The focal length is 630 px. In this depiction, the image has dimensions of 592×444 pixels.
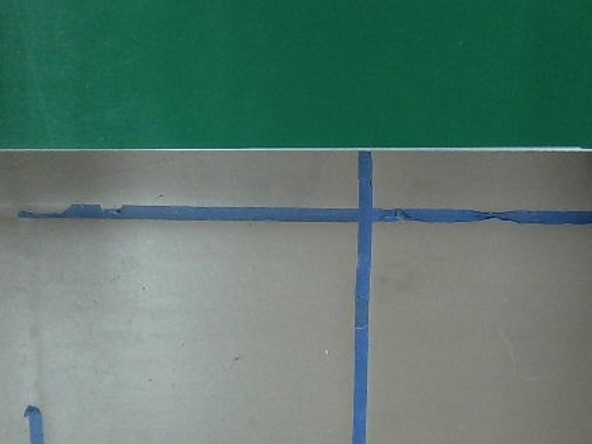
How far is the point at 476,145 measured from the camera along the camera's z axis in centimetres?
36.7

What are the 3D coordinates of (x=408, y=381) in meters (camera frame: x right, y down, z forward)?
(0.085, 0.120, 0.468)

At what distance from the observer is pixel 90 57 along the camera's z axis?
14.90 inches

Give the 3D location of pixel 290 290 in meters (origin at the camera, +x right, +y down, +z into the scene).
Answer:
(-0.004, 0.050, 0.463)

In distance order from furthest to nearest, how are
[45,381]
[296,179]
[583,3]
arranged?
[45,381]
[296,179]
[583,3]

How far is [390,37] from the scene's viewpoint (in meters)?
0.367

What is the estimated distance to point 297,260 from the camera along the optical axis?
1.508 feet

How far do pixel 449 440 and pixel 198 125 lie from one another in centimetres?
30.0

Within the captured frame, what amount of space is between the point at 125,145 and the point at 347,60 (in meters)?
0.140

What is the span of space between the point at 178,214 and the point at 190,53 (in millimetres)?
128

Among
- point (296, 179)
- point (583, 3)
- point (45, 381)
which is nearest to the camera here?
point (583, 3)

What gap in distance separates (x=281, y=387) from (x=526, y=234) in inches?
8.43

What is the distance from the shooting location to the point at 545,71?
36.3 centimetres

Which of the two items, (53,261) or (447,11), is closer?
(447,11)

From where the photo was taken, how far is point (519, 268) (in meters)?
0.451

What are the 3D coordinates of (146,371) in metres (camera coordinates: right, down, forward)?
(-0.111, 0.112, 0.478)

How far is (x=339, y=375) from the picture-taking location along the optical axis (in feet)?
1.543

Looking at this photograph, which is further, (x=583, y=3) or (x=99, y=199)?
(x=99, y=199)

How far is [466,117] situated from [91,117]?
221 mm

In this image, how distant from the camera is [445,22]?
36.4cm

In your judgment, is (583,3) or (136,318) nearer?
(583,3)

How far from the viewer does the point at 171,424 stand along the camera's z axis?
0.483 m

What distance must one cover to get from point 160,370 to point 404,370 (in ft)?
0.599
